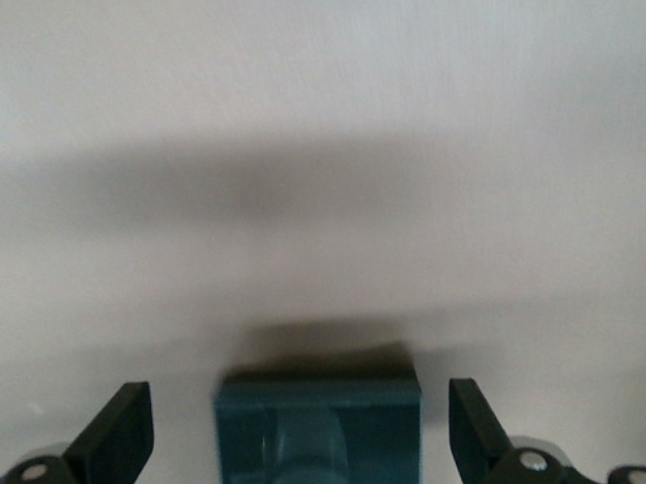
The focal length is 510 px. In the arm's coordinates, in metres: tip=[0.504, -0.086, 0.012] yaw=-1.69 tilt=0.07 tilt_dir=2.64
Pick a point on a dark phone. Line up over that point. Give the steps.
Dark phone: at (318, 452)
Where the gripper would land: (300, 389)
Gap right in the image ≈ 0.005 m
Gap up in the image ≈ -0.016 m
Image right, in the arm's axes = (cos(yaw), sin(yaw)) = (cos(-1.69), sin(-1.69)) = (-0.119, -0.993)
Image up, in the arm's axes = (-sin(yaw), cos(yaw)) = (0.993, -0.119)
Move = gap right × image right + gap up × image up = 0.005 × (-0.119, -0.993) + (-0.016) × (0.993, -0.119) = (-0.016, -0.003) m
Target = tip + move = (0.504, -0.086) + (-0.016, -0.003) = (0.488, -0.089) m
Length of the move = √((-0.016)² + (-0.003)²) = 0.016 m
Lined up before moving (within 0.02 m)? 0.016 < 0.02, so yes
